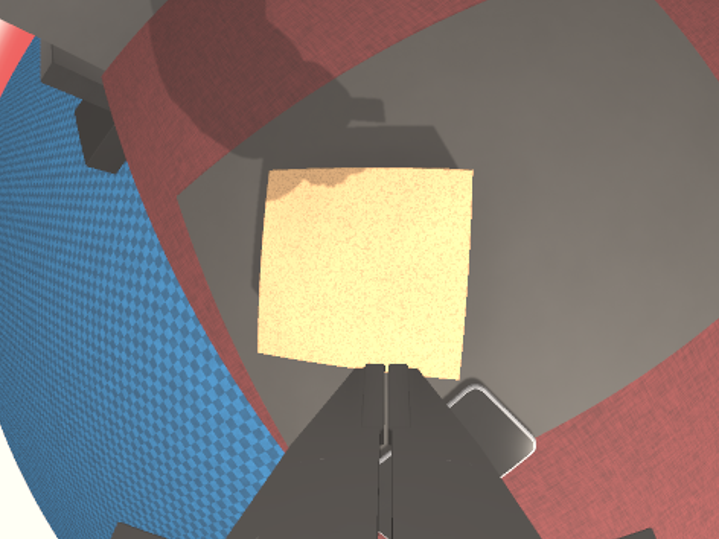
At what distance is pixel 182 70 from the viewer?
0.329 meters

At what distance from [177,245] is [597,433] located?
0.392m

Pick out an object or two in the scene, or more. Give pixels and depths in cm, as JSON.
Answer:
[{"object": "box", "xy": [366, 267], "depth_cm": 20.7}]

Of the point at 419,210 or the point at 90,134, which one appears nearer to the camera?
the point at 419,210

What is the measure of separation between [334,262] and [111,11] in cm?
50.7

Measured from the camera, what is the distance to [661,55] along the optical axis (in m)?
0.195

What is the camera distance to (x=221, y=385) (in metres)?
1.390

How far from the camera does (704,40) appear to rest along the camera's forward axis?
179mm

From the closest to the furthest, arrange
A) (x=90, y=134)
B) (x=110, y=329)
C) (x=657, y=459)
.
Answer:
(x=657, y=459)
(x=90, y=134)
(x=110, y=329)

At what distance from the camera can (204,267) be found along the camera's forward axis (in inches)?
12.07

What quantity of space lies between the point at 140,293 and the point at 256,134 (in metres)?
1.575

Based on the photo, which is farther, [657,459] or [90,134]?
[90,134]

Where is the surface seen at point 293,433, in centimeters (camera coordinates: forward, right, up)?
(28.1, -5.7, -13.5)

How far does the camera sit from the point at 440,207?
19.6cm

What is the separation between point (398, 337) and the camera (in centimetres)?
20.2

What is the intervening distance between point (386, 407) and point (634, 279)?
0.674 ft

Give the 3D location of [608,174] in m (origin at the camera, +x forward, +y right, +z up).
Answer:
(0.215, 0.177, 0.069)

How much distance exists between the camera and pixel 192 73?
324 mm
